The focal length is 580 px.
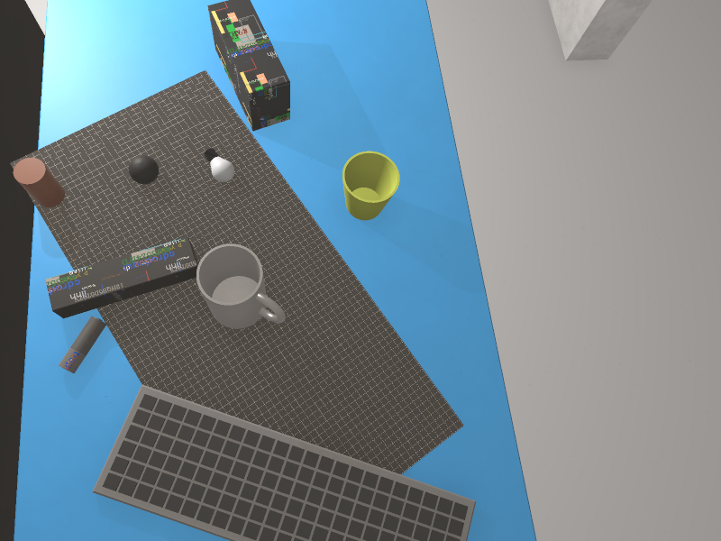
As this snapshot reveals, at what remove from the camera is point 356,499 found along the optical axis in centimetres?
69.0

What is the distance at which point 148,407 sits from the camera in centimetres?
69.7

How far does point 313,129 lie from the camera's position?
0.871 metres

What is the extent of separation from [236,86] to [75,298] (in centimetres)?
37.2

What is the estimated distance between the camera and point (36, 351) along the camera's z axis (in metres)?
0.721

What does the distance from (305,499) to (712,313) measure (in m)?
1.420

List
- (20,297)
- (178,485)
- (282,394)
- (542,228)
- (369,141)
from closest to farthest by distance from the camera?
(178,485)
(282,394)
(369,141)
(20,297)
(542,228)

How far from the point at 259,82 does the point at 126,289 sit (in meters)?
0.324

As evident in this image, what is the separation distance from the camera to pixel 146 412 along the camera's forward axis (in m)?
0.695

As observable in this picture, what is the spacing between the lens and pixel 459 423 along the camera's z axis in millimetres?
748

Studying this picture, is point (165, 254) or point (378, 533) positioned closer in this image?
point (378, 533)

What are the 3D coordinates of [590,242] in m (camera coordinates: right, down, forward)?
(0.660, -0.081, 1.657)

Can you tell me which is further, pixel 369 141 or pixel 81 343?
pixel 369 141

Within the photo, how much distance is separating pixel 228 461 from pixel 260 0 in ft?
2.342

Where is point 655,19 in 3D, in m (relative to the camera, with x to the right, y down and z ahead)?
(1.008, -0.857, 1.973)

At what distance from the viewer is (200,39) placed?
0.904 meters

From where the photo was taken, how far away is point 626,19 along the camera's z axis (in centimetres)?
171.5
